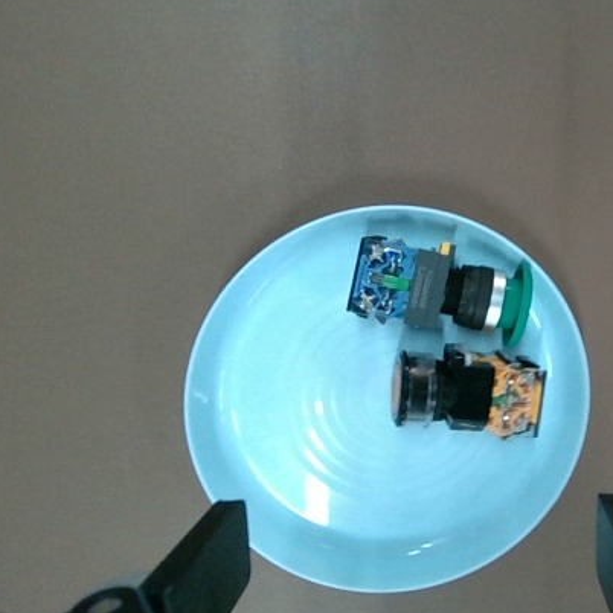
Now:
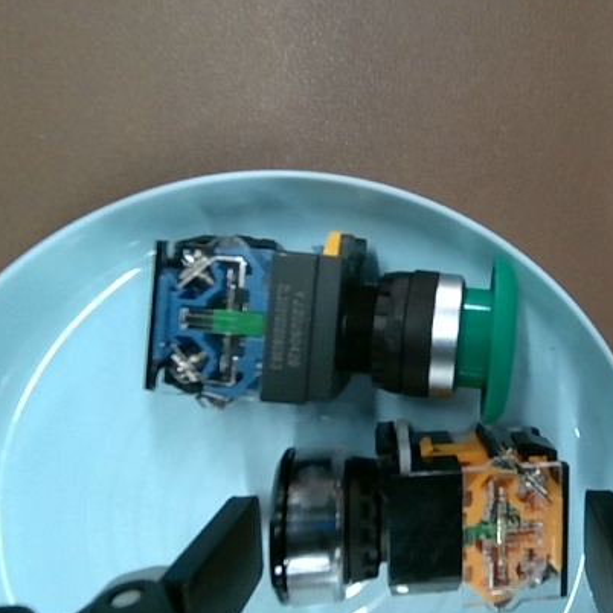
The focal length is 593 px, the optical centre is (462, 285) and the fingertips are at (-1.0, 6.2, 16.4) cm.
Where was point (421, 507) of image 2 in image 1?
[474, 384]
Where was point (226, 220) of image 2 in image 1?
[379, 224]
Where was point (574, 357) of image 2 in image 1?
[553, 319]
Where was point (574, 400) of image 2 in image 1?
[550, 342]
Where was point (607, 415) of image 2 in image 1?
[568, 350]
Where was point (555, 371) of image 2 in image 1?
[542, 326]
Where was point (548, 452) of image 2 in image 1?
[535, 365]
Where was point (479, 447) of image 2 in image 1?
[500, 360]
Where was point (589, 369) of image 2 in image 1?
[561, 326]
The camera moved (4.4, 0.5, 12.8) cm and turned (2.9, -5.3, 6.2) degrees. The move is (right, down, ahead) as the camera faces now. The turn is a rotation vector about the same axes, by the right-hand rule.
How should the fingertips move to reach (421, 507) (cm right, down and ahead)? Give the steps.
In image 1: (474, 384)
Lens distortion: small
With the camera's turn undone = (474, 384) rotated by (-2.9, 5.3, -6.2) degrees = (542, 411)
Parallax in x = 542 - 421 = 121 px
Pixels from centre = 542 - 462 = 80 px
Depth = (focal length * move right - pixels from centre * move ahead) / parallax = (593 * 4.4 - 80 * 12.8) / 121 = (2609.2 - 1024) / 121 = 1585.2 / 121 = 13.1 cm
Right of the camera = (x - centre x) * depth / focal length = (421 - 462) * 13.1 / 593 = -0.9 cm
Down from the camera = (y - centre y) * depth / focal length = (507 - 285) * 13.1 / 593 = 4.9 cm
Offset = (right, down, depth) - fingertips = (-0.9, 4.9, 13.1) - (-1.0, 6.2, 16.4) = (0.1, -1.3, -3.3) cm
Between the fingers? maybe
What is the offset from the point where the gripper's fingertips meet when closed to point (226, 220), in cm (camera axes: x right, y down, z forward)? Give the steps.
In image 1: (379, 224)
Lens distortion: small
With the camera's turn undone = (379, 224) rotated by (-2.9, 5.3, -6.2) degrees = (430, 261)
Parallax in x = 430 - 226 = 204 px
Pixels from centre = 430 - 462 = -32 px
Depth = (focal length * move right - pixels from centre * move ahead) / parallax = (593 * 4.4 - (-32) * 12.8) / 204 = (2609.2 - (-409.6)) / 204 = 3018.8 / 204 = 14.8 cm
Right of the camera = (x - centre x) * depth / focal length = (226 - 462) * 14.8 / 593 = -5.9 cm
Down from the camera = (y - centre y) * depth / focal length = (220 - 285) * 14.8 / 593 = -1.6 cm
Offset = (right, down, depth) - fingertips = (-5.9, -1.6, 14.8) - (-1.0, 6.2, 16.4) = (-4.9, -7.8, -1.6) cm
Between the fingers? no
